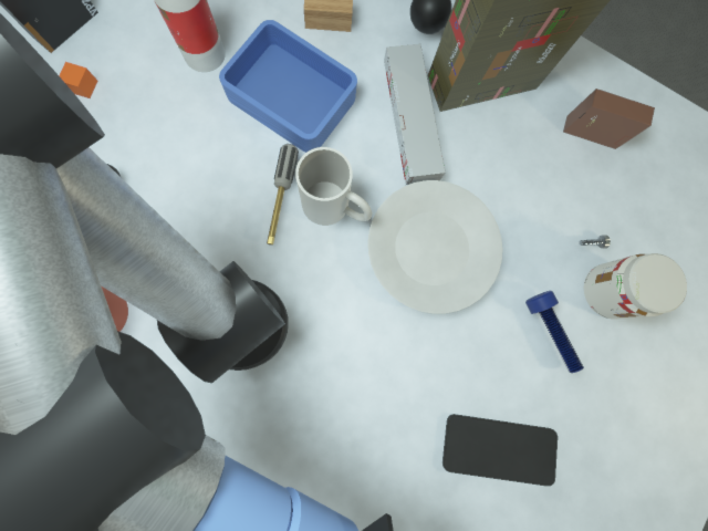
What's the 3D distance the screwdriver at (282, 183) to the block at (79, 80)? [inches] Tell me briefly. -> Roughly 12.2 inches.
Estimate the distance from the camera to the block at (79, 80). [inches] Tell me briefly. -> Somewhere near 22.6 inches.
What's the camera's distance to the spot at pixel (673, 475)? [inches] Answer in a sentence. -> That's 22.0 inches.
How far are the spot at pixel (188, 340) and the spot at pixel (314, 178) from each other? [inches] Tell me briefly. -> Close to 10.9 inches.
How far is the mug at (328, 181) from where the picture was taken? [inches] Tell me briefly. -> Roughly 23.4 inches.
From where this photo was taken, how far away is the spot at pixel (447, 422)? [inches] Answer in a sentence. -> The camera is 21.6 inches from the spot at pixel (447, 422).
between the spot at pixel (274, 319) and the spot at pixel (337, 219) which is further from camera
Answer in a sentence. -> I think the spot at pixel (337, 219).
